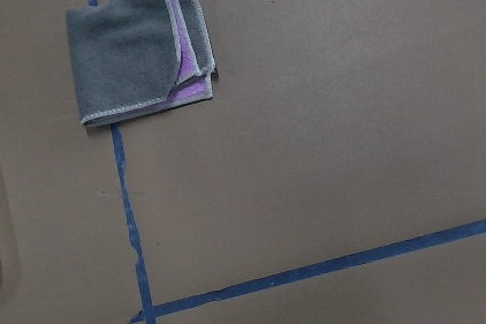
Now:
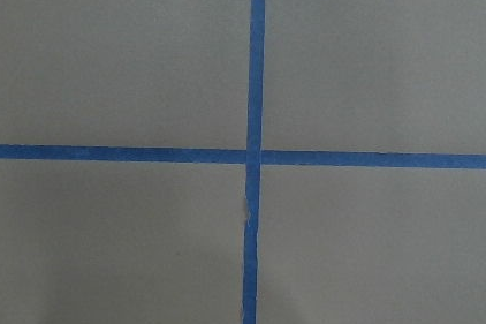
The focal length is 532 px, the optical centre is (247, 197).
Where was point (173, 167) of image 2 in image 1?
out of view
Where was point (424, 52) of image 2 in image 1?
out of view
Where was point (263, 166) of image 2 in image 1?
out of view
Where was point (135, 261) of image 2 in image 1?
out of view
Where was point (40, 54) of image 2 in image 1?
[412, 156]
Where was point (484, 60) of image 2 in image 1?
out of view
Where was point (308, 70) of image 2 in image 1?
out of view
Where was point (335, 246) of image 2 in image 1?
out of view
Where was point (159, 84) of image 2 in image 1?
out of view
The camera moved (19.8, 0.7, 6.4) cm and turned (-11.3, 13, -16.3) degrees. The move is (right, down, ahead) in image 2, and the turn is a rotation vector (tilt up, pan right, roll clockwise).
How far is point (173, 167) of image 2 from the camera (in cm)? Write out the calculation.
In image 1: out of view, so can't triangulate
Depth by eye ≈ 37.6 cm
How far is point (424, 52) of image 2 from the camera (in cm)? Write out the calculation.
In image 1: out of view, so can't triangulate
Depth by eye ≈ 37.5 cm
